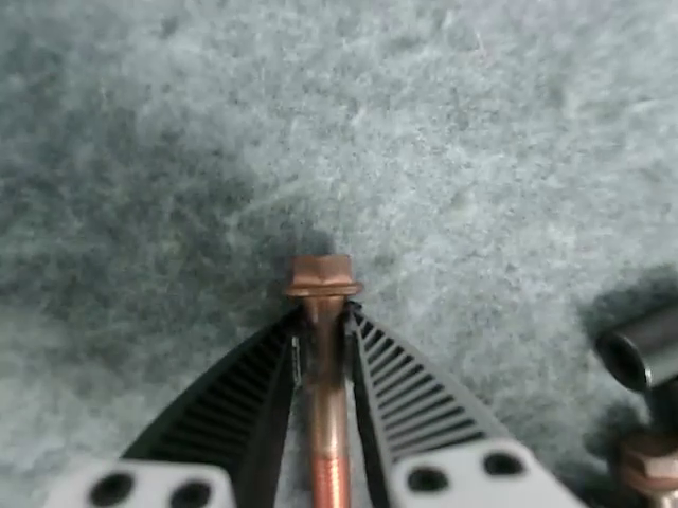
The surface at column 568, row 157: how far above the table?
about 0.0 cm
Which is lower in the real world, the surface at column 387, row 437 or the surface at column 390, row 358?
the surface at column 390, row 358
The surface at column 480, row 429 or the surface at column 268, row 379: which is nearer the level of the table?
the surface at column 268, row 379
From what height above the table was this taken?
about 12.3 cm
